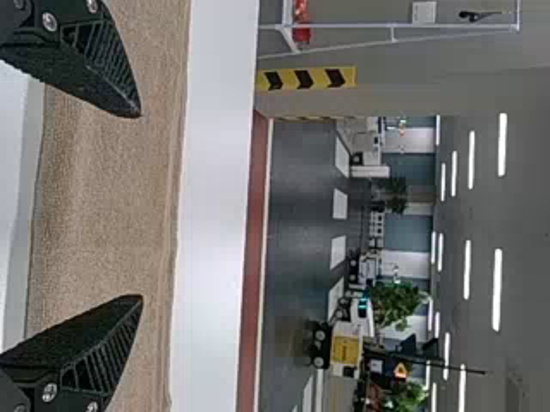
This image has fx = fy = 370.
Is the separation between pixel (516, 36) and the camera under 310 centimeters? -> Yes
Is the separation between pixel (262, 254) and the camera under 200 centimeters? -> No
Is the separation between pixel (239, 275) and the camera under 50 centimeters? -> No
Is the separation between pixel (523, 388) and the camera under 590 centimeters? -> Yes
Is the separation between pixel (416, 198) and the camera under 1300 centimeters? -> Yes
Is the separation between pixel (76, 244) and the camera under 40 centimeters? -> Yes
